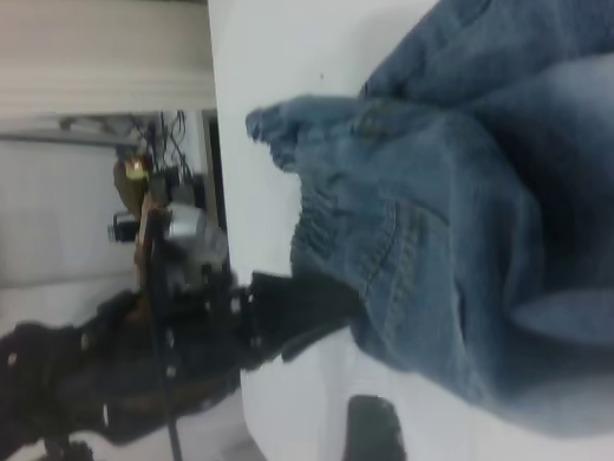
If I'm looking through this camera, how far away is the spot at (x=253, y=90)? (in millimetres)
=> It's roughly 689 millimetres from the lens.
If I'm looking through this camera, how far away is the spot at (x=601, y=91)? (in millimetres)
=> It's roughly 240 millimetres from the lens.
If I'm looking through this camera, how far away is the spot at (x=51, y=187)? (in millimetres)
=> It's roughly 2699 millimetres from the lens.
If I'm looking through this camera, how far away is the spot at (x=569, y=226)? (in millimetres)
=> It's roughly 260 millimetres from the lens.
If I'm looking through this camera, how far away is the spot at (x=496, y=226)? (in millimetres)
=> It's roughly 243 millimetres from the lens.
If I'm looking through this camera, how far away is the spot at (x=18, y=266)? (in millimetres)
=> It's roughly 2702 millimetres from the lens.
